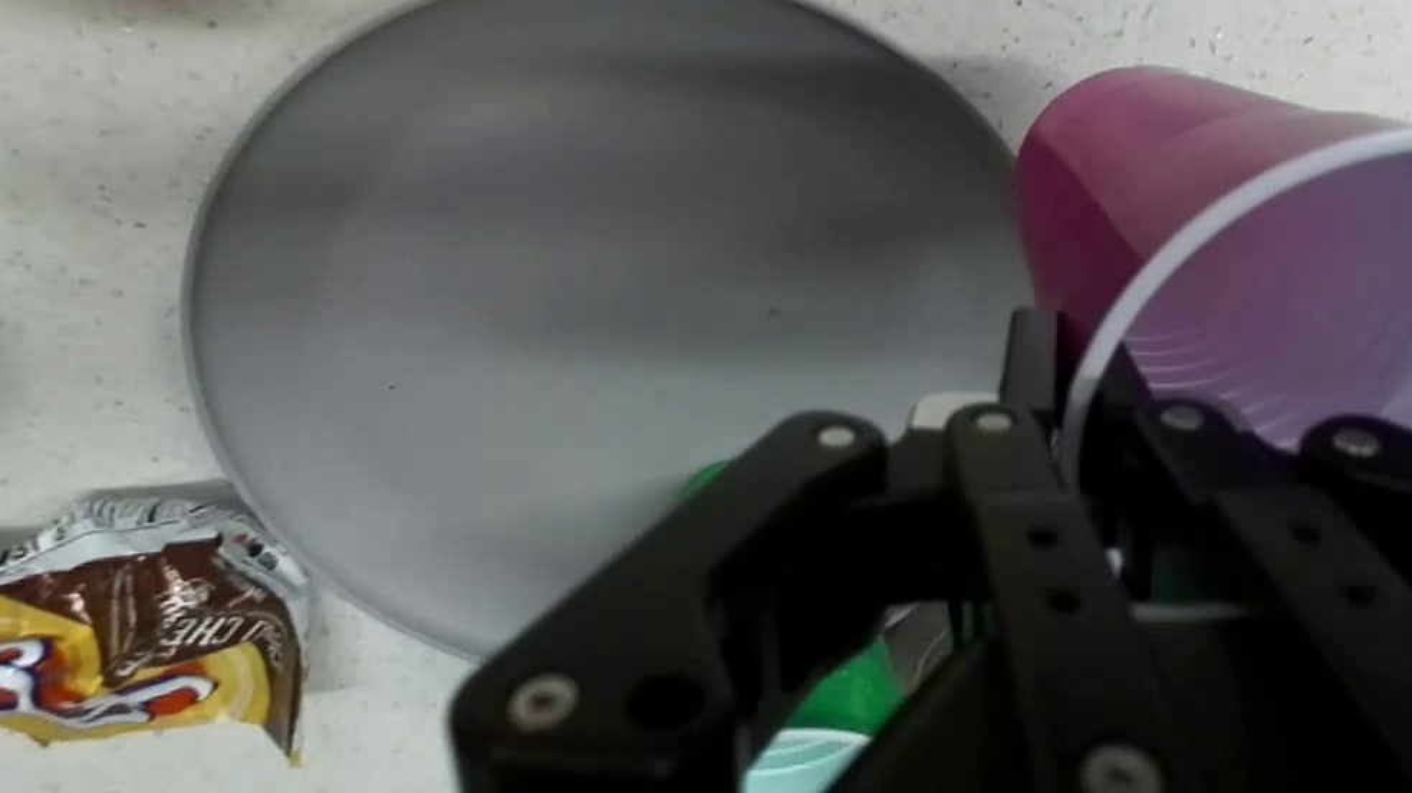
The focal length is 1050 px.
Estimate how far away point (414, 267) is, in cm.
31.0
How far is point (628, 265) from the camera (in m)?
0.32
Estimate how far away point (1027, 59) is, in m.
0.30
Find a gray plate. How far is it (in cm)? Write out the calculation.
Location: (604, 220)
Opposite edges: (217, 452), (929, 74)
Size in the image = √((929 − 217)² + (452 − 74)²) = 806 px
Actual size ≈ 24.5 cm
Depth = focal length × actual size / size in the image = 1050 × 24.5 / 806 = 31.9 cm
